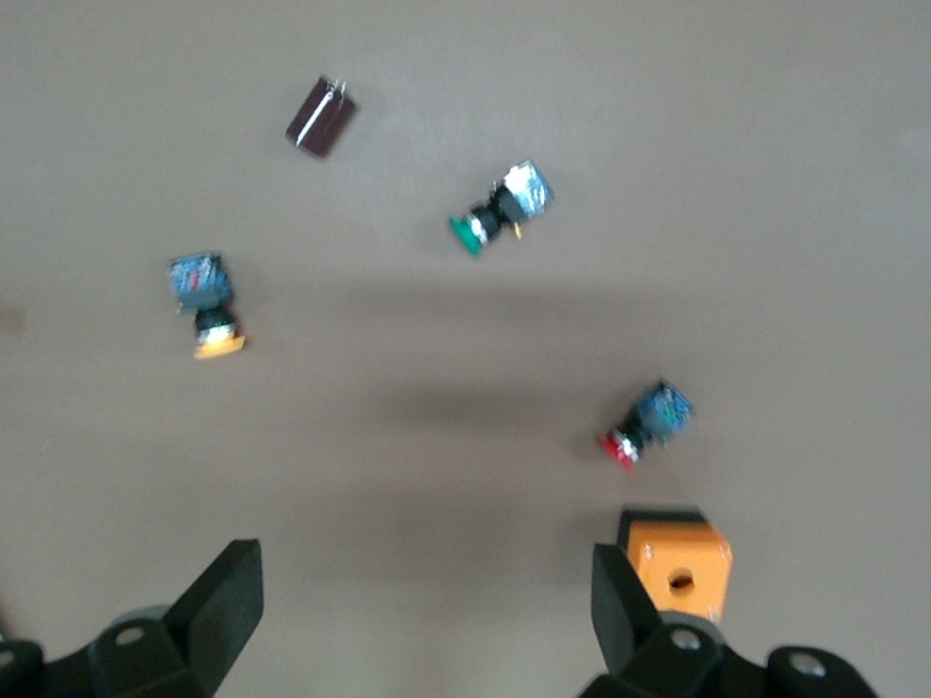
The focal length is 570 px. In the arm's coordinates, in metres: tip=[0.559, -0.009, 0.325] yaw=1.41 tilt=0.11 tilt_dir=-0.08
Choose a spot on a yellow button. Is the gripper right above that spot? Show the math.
Yellow button: pixel (681, 569)
Going straight down, the gripper lands at: (448, 336)
Offset right in the image: about 0.192 m
Offset up in the image: about -0.193 m
Image right, in the arm's axes = (cos(yaw), sin(yaw)) = (cos(1.41), sin(1.41)) = (0.160, 0.987)
Image up, in the arm's axes = (-sin(yaw), cos(yaw)) = (-0.987, 0.160)
Move = offset right * image right + offset up * image up = 0.192 * (0.160, 0.987) + (-0.193) * (-0.987, 0.160) = (0.221, 0.159) m
Goal = tip + move = (0.559, -0.009) + (0.221, 0.159) = (0.780, 0.150) m
Length of the move = sqrt(0.221^2 + 0.159^2) = 0.272 m
Lined up (within 0.02 m)? 0.272 >= 0.02, so no
